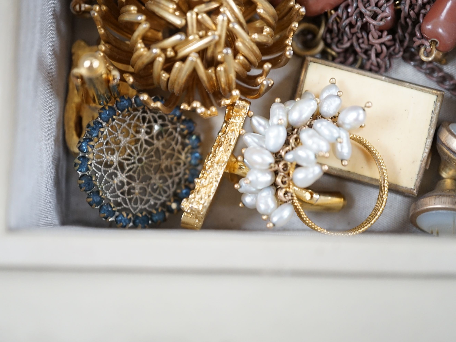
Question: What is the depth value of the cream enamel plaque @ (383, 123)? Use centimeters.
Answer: 11.7 cm

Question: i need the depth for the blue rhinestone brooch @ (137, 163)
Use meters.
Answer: 0.119 m

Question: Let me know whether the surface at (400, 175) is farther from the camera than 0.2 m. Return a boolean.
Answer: false

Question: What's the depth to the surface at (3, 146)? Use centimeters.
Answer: 9.3 cm

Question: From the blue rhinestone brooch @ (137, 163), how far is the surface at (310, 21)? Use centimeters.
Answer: 5.2 cm

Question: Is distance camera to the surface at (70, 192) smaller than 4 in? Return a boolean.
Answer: false

